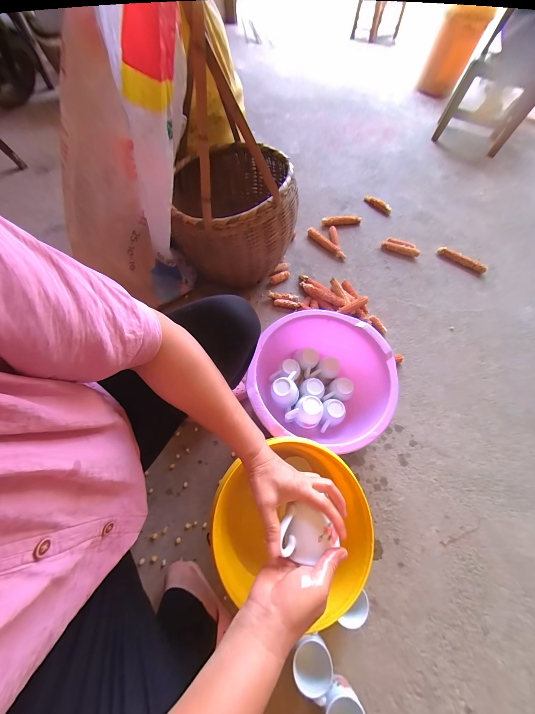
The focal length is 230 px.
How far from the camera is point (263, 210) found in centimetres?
59.4

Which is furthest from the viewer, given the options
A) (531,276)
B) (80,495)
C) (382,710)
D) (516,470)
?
(531,276)

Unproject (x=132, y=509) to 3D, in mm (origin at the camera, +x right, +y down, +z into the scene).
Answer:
(-166, 188, 287)

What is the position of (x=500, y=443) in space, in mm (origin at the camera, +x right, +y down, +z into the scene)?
(696, 259, 696)

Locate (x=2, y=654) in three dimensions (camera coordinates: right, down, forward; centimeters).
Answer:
(-18.3, 20.6, 16.1)

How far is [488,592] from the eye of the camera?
21.68 inches

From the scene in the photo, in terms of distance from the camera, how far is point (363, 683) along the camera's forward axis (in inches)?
19.03

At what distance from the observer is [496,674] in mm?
498

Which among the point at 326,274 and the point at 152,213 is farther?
the point at 326,274

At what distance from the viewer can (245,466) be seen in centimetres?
31.5

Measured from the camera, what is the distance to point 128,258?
2.085 ft

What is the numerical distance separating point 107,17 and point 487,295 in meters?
1.263

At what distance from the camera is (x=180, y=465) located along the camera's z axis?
635 mm

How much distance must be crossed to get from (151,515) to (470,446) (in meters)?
0.908

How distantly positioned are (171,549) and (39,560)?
19.17 inches

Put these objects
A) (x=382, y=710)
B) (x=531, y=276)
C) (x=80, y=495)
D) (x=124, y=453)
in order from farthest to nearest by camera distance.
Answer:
(x=531, y=276), (x=382, y=710), (x=124, y=453), (x=80, y=495)

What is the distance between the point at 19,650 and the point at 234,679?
171 mm

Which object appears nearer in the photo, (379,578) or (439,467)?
(379,578)

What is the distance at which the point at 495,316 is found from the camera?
0.885 m

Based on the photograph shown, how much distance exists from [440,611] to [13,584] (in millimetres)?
808

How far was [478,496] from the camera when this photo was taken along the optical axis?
0.634 meters

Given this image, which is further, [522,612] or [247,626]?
[522,612]

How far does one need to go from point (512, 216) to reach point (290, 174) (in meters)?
1.282
